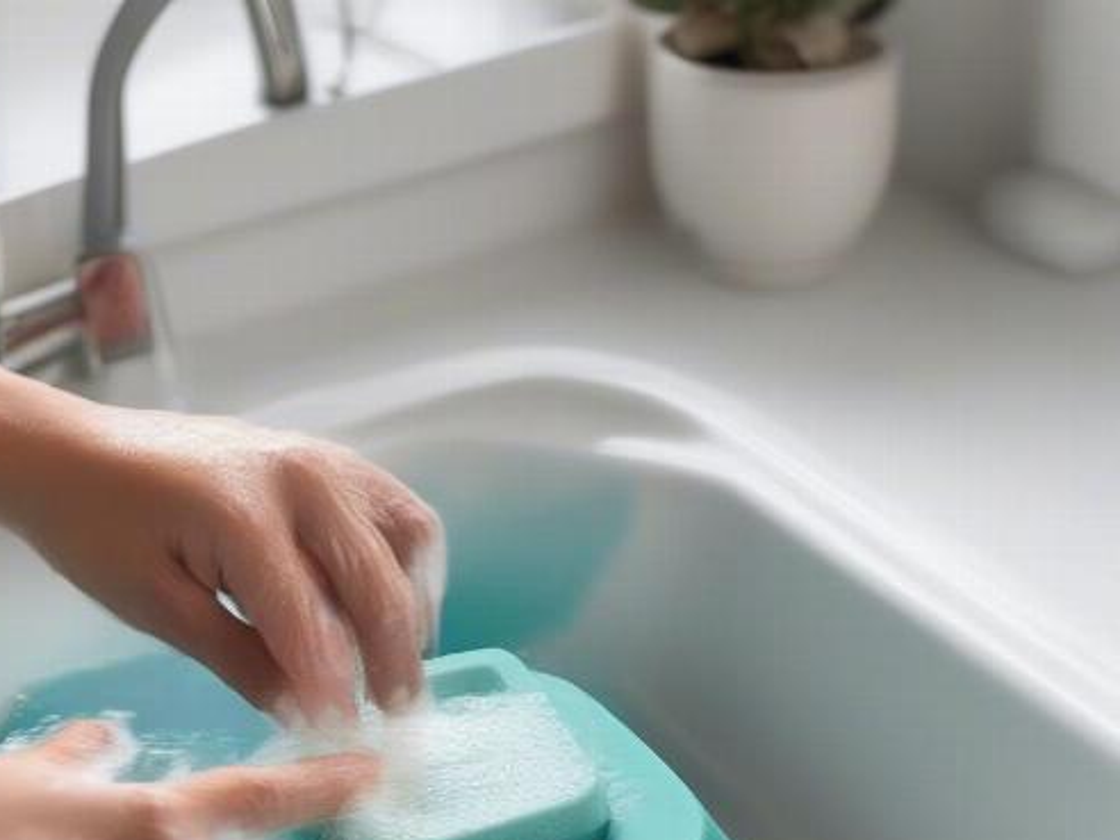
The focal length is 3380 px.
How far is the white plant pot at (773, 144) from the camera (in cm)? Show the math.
Edge pixels: (656, 33), (818, 277)
Actual size ~ 12.2 cm
Size in the image = sqrt((818 - 656)**2 + (277 - 33)**2) = 293 px
Depth = focal length * actual size / size in the image = 3380 * 12.2 / 293 = 140.7 cm
